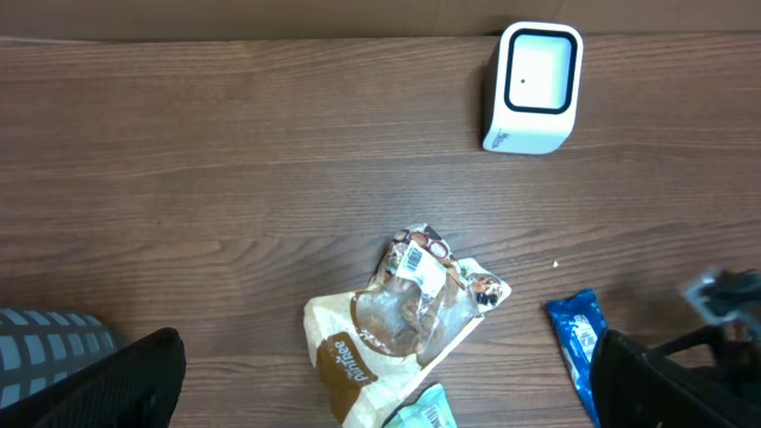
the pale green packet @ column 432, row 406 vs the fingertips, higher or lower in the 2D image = lower
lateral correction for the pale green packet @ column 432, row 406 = right
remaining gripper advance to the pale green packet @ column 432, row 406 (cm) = 20
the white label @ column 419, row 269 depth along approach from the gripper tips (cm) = 27
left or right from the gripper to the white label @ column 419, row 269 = right
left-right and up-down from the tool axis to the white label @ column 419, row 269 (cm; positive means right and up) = 4, -15
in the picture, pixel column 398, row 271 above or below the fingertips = above
